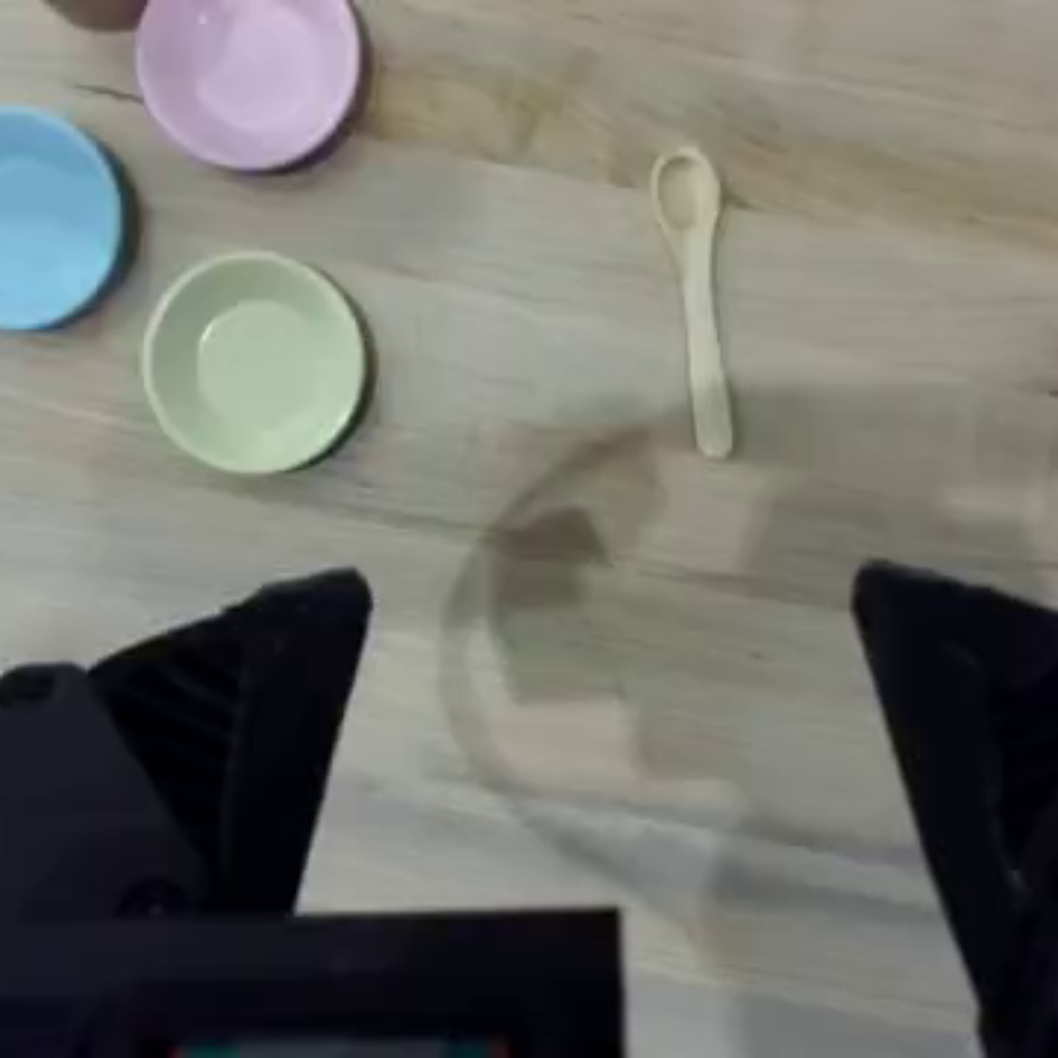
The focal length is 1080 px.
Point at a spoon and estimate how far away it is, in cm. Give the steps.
Pixel: (686, 186)
Endpoints: (680, 151), (730, 453)
Span in pixels = sqrt((730 - 680)^2 + (453 - 151)^2) = 306 px
Physical span: about 10.9 cm
Distance from the camera = focal length * physical span / span in pixels = 1080 * 10.9 / 306 = 38.5 cm
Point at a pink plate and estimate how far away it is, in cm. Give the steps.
Pixel: (248, 60)
Endpoints: (142, 85), (357, 85)
Span in pixels = 357 - 142 = 215 px
Physical span: about 7.6 cm
Distance from the camera = focal length * physical span / span in pixels = 1080 * 7.6 / 215 = 38.2 cm
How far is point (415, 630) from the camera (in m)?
0.40
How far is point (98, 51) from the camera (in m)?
0.39
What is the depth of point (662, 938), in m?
0.40
